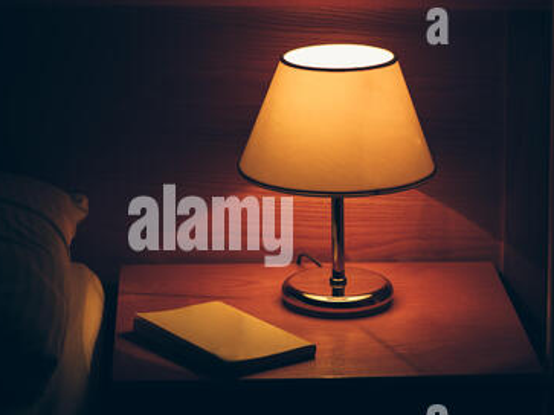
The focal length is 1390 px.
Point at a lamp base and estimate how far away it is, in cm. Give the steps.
Location: (338, 296)
Endpoints: (283, 292), (391, 295)
Apparent size = sqrt((391 - 283)^2 + (295 - 292)^2) = 108 px
Physical size: about 12.9 cm
Distance = focal length * physical size / apparent size = 1390 * 12.9 / 108 = 166.0 cm
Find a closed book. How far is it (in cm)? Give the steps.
Location: (220, 339)
Endpoints: (135, 325), (315, 353)
Apparent size = sqrt((315 - 135)^2 + (353 - 325)^2) = 182 px
Physical size: about 20.3 cm
Distance = focal length * physical size / apparent size = 1390 * 20.3 / 182 = 155.0 cm
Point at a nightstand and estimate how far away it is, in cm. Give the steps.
Location: (344, 376)
Endpoints: (112, 373), (539, 366)
Apparent size = sqrt((539 - 112)^2 + (373 - 366)^2) = 427 px
Physical size: about 47.3 cm
Distance = focal length * physical size / apparent size = 1390 * 47.3 / 427 = 154.0 cm
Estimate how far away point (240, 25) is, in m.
1.750
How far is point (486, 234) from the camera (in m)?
1.829
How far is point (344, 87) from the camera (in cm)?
153.0
